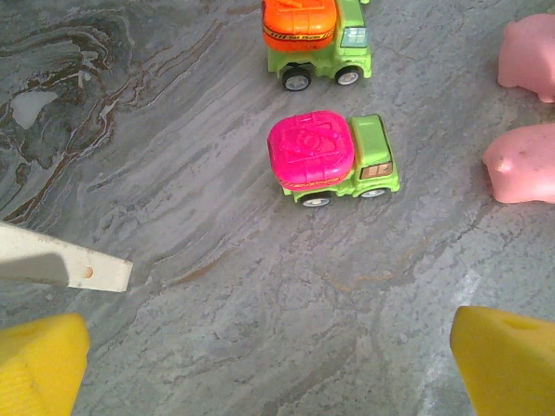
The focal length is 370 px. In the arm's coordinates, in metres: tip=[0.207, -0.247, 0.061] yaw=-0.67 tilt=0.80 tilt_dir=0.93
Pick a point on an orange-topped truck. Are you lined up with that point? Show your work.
Orange-topped truck: at (316, 33)
Going straight down, the gripper lands at: (270, 329)
Error right in the picture ≈ 0.020 m
Error up in the picture ≈ 0.109 m
Picture right, in the arm's axes = (cos(yaw), sin(yaw)) = (cos(-0.67), sin(-0.67)) = (0.784, -0.621)
Picture up, in the arm's axes = (-sin(yaw), cos(yaw)) = (0.621, 0.784)
Move = error right × picture right + error up × picture up = 0.020 × (0.784, -0.621) + 0.109 × (0.621, 0.784) = (0.083, 0.073) m
New position = tip + move = (0.207, -0.247) + (0.083, 0.073) = (0.290, -0.174) m
Length of the move = √(0.083² + 0.073²) = 0.111 m
Lined up (within 0.02 m)? 0.111 ≥ 0.02, so no
